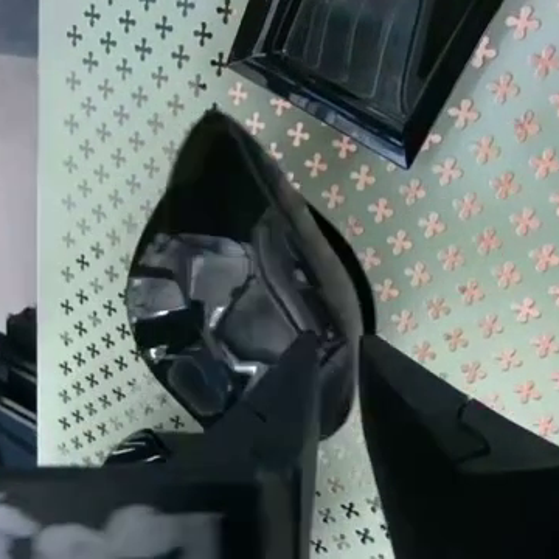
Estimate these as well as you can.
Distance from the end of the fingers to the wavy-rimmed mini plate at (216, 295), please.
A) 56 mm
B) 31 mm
A
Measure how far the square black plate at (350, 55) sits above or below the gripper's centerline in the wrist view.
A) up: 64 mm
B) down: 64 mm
A
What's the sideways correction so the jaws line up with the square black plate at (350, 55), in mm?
right: 3 mm
